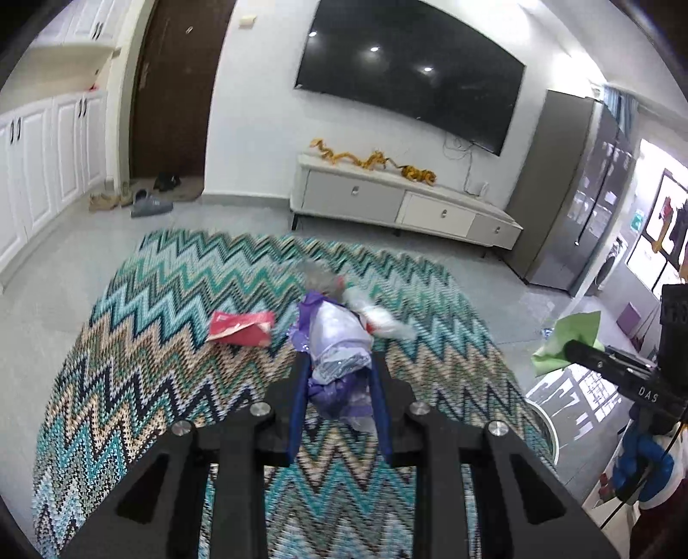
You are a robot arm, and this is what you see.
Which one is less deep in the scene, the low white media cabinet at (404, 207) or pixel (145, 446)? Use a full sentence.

Of pixel (145, 446) and the low white media cabinet at (404, 207), the one nearer the lens is pixel (145, 446).

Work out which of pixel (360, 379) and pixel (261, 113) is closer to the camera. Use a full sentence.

In the comparison between pixel (360, 379) and pixel (261, 113), the closer to the camera is pixel (360, 379).

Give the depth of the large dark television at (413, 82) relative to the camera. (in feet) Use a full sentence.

In this image, the depth of the large dark television at (413, 82) is roughly 4.0 feet.

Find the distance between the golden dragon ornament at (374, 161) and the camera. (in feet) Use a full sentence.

The range from the camera to the golden dragon ornament at (374, 161) is 4.9 feet.

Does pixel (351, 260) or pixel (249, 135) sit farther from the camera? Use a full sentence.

Of pixel (351, 260) and pixel (249, 135), the more distant from the viewpoint is pixel (249, 135).

